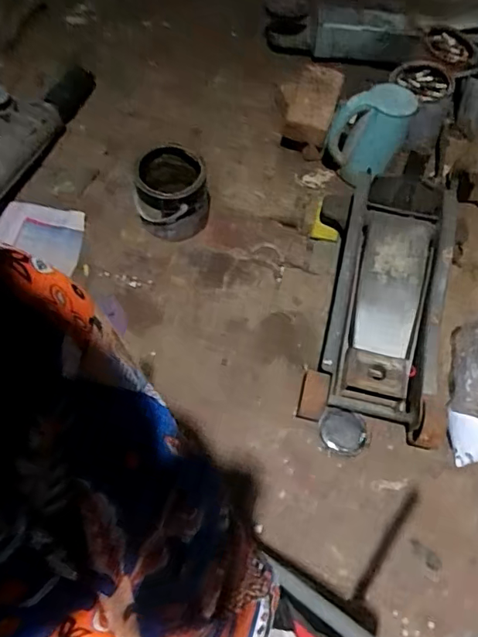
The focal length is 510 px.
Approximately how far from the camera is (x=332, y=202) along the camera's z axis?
115.4cm

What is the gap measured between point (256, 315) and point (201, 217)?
249 mm

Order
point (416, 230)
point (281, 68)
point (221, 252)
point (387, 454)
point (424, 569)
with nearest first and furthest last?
point (424, 569), point (387, 454), point (416, 230), point (221, 252), point (281, 68)

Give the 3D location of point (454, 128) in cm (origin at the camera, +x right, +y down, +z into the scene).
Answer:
(56.6, -49.9, 134.2)

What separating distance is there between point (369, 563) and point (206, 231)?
2.494 ft

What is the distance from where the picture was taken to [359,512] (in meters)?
0.903

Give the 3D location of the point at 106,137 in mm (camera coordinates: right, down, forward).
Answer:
(-347, -475, 1337)

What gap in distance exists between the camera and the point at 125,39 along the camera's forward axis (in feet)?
5.052

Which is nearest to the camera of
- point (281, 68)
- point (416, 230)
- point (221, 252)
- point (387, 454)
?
point (387, 454)

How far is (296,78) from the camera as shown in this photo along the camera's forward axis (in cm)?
137.4

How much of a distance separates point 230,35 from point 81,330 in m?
1.538

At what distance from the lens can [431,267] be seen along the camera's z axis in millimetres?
1023

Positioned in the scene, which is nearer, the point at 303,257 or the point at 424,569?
the point at 424,569

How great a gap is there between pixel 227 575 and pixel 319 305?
861 mm

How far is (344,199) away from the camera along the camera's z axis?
1160 mm

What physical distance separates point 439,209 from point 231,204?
481mm

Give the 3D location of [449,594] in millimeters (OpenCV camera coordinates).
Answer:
(352, 460, 853)

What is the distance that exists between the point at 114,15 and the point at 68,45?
0.178 meters

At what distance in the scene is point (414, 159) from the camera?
41.09 inches

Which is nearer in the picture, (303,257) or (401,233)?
(401,233)

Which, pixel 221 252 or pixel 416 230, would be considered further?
pixel 221 252

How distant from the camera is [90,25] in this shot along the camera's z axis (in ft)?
5.149

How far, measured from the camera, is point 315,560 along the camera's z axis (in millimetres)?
859
